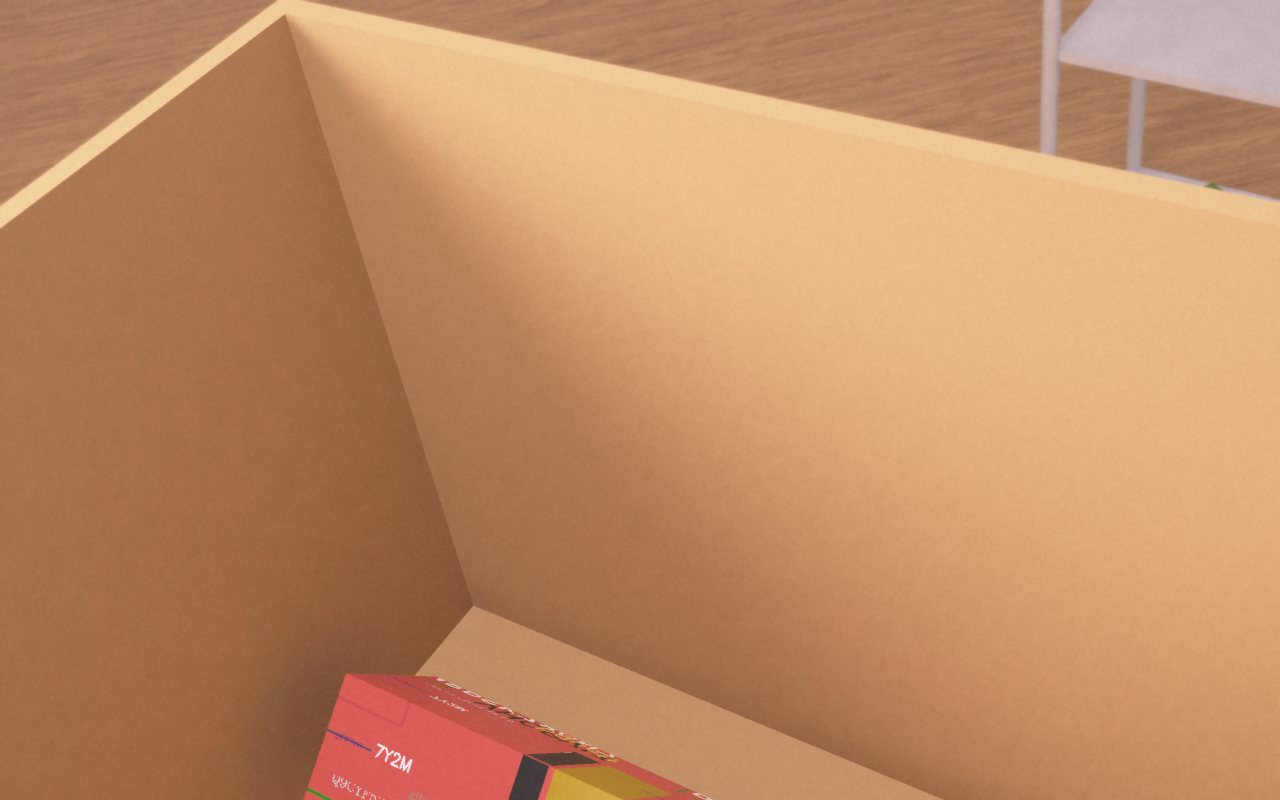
> Of the point at [49, 458] and the point at [303, 704], which one is farther from the camera?
It's the point at [303, 704].
> From this vantage point, how far off is the point at [62, 669]?
About 391 millimeters.
> Guess how far the point at [523, 459] is from the lens.
465 millimeters or so.
> whether the point at [1123, 342] is farther from the viewer than the point at [283, 432]
No.
> Looking at this photo, what's the depth of the point at [1136, 419]?
Its depth is about 331 millimeters.
> Using depth, how far is the point at [523, 459] from the point at [1136, 419]?
I get 189 millimeters.
> Give me the direct distance from the point at [62, 669] to the point at [1123, 342].
Estimated: 252 millimeters.
